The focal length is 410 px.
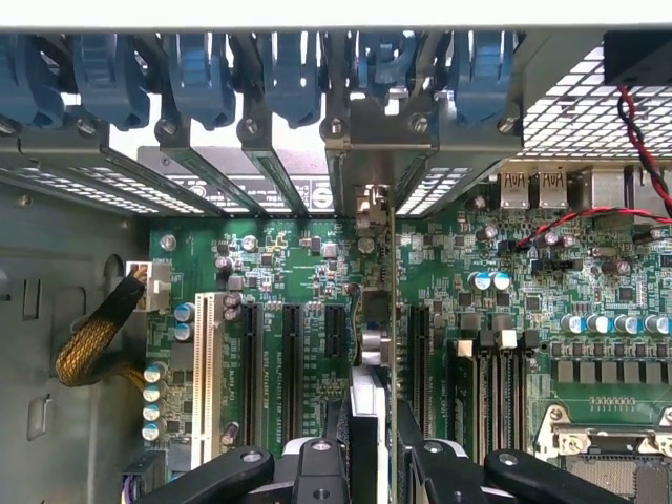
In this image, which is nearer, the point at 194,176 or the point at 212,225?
the point at 194,176

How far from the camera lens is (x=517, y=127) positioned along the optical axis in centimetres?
9.9

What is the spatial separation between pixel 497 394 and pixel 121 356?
178mm

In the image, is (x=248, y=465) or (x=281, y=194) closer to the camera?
(x=248, y=465)

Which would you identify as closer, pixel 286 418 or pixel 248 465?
pixel 248 465

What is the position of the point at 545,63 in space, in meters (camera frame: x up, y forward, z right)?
(0.046, 0.097, 0.050)

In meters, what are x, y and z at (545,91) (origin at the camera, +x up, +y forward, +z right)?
(0.045, 0.112, 0.058)

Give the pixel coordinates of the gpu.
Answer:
[374,347]

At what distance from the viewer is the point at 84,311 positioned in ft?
0.56

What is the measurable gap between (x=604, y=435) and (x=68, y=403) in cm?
23.7

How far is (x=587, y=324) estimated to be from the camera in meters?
0.20

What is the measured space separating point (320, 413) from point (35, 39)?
7.06 inches

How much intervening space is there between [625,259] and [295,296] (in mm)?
165

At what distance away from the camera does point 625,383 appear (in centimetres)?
20.0

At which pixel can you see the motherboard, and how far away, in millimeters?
(285,264), 209 millimeters

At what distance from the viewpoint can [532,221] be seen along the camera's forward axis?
0.21 meters

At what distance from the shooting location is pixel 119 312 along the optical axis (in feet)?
0.49

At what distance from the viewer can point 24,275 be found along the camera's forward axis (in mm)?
139

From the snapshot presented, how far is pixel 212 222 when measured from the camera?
210 mm
